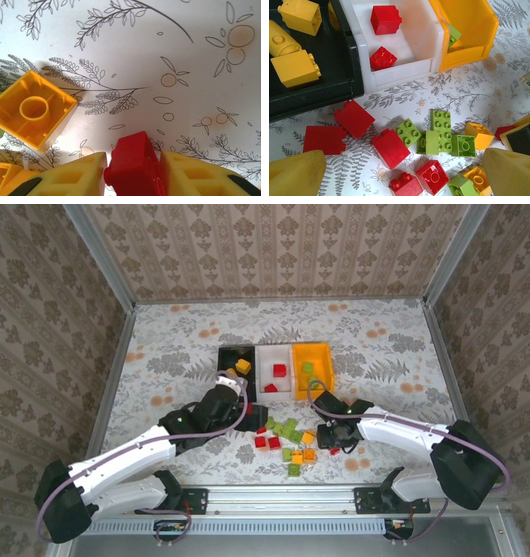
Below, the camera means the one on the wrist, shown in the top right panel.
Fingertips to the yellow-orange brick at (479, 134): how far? 7.6 in.
